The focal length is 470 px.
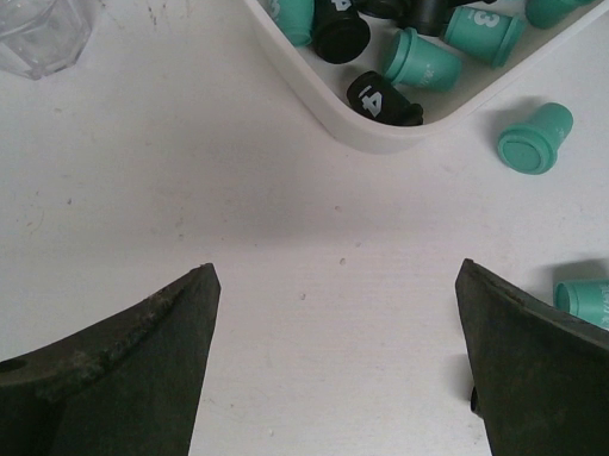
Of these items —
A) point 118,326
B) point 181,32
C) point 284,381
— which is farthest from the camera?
point 181,32

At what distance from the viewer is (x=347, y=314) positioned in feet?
0.910

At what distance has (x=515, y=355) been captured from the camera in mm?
105

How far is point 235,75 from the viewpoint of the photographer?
298 mm

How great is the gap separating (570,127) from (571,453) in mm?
258

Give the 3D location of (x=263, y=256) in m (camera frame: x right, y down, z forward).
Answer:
(-0.024, 0.017, 0.280)

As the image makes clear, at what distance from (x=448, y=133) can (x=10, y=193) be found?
27.4cm

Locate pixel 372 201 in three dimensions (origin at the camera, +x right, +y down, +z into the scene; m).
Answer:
(0.042, -0.016, 0.290)

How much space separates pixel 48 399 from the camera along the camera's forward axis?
62 mm

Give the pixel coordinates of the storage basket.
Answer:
(317, 112)

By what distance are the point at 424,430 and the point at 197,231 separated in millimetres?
175

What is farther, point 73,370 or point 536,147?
point 536,147

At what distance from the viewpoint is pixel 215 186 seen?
11.21 inches

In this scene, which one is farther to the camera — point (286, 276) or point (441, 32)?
point (441, 32)

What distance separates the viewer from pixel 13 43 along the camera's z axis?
248mm

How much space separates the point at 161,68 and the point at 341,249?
0.163 metres

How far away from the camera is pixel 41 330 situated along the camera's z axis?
0.263 metres

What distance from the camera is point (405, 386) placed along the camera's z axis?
0.895ft
